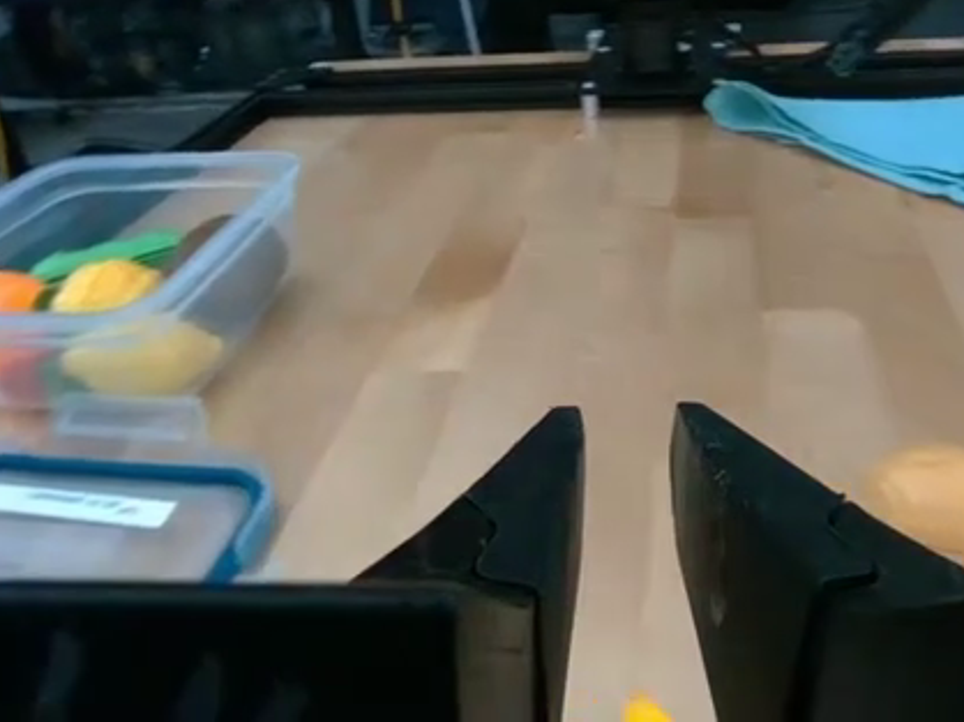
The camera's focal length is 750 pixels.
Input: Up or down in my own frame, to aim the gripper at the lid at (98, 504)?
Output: down
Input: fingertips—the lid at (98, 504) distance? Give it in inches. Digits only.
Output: 11.0
